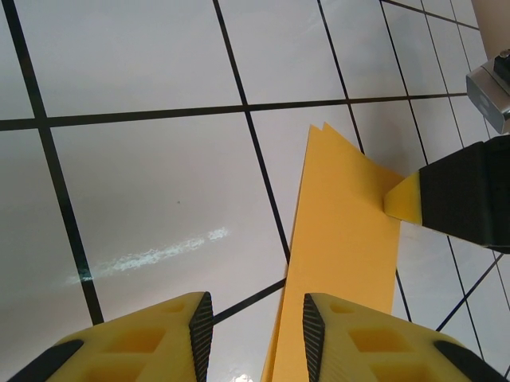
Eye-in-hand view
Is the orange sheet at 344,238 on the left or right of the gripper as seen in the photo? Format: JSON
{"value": "right"}
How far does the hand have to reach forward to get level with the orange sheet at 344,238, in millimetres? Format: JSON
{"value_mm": 107}
